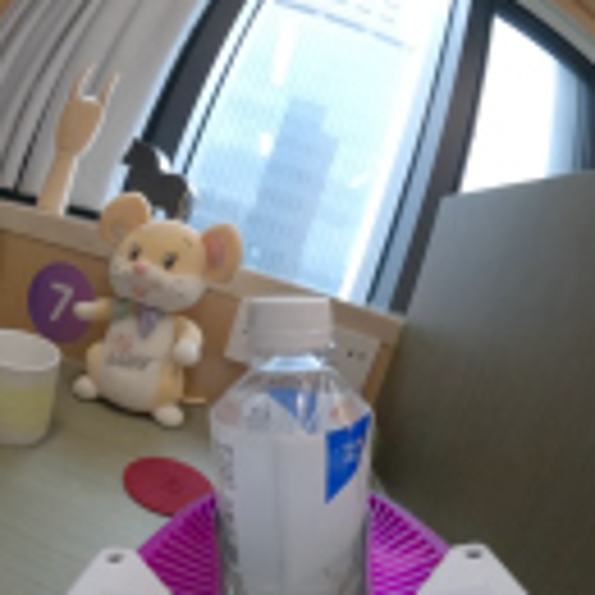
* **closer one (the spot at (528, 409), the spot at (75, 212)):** the spot at (528, 409)
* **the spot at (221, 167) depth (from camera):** 114cm
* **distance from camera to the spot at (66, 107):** 57cm
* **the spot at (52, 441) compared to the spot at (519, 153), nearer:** the spot at (52, 441)
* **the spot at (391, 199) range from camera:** 125cm
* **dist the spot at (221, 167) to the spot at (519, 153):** 107cm
